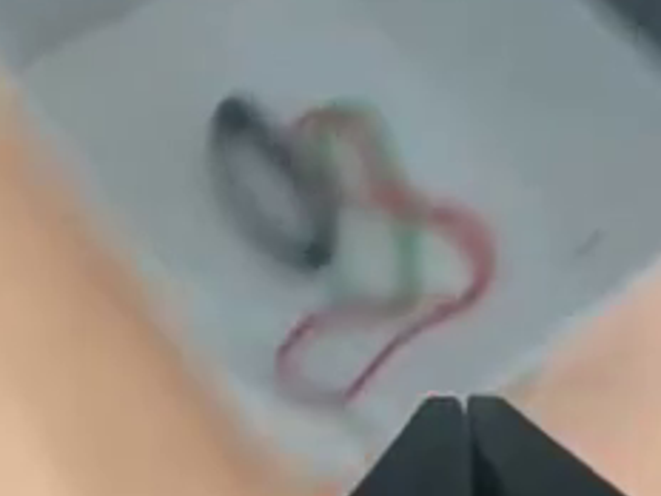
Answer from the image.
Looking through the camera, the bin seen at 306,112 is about 32.1 cm away.
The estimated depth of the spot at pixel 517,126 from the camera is 30.0 cm.
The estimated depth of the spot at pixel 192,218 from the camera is 30.0 cm.
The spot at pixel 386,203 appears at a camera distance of 30.8 cm.
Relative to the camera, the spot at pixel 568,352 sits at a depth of 29.3 cm.
